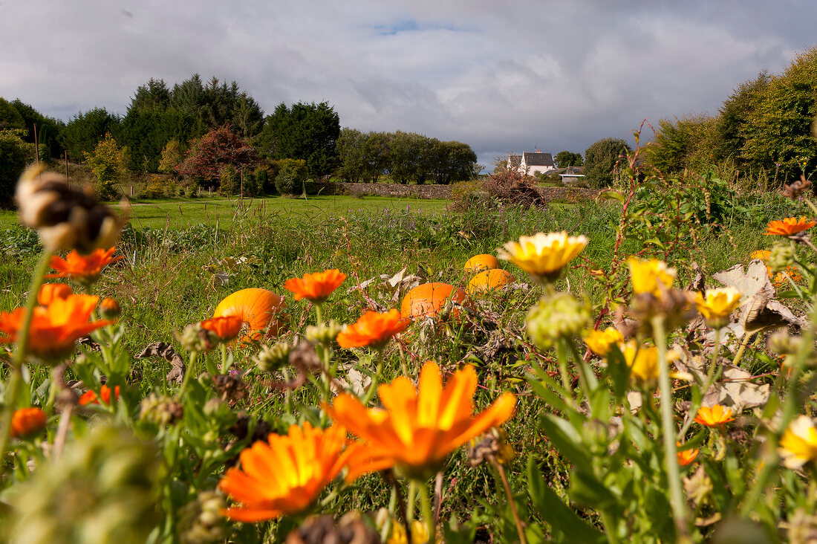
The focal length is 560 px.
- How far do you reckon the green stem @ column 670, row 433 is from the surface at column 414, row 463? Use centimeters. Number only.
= 11.5
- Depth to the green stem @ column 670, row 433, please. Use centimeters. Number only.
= 25.0
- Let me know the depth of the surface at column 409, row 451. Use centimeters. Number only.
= 25.1
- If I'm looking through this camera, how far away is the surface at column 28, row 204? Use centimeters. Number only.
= 23.0
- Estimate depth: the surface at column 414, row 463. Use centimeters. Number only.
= 25.3
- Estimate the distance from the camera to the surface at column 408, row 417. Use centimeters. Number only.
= 26.2
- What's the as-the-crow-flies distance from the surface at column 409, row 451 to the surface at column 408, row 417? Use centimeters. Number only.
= 1.6
